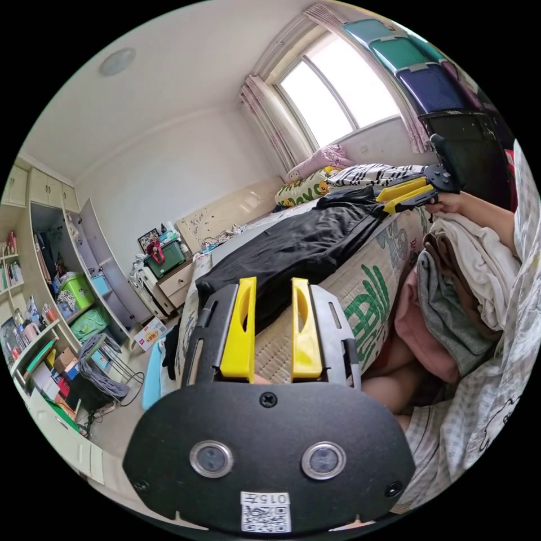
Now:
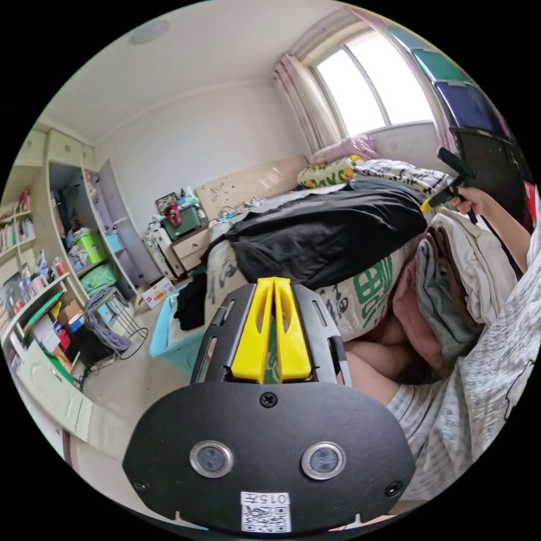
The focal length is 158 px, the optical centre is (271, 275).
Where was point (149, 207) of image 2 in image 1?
[132, 246]
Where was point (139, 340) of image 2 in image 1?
[137, 385]
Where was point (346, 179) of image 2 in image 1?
[322, 192]
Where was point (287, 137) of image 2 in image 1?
[260, 159]
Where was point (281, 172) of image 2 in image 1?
[259, 195]
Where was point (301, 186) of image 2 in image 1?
[280, 206]
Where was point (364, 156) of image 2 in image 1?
[337, 166]
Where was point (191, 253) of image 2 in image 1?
[178, 290]
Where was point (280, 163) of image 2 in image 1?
[256, 186]
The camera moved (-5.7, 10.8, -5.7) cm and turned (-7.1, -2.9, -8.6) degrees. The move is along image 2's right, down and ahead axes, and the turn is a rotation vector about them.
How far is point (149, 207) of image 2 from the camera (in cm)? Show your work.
Match in image 1: (132, 246)
Lens distortion: too large to triangulate
Depth ~ 284.2 cm
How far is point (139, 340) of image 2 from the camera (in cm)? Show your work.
Match in image 1: (137, 385)
Lens distortion: too large to triangulate
Depth ~ 168.7 cm
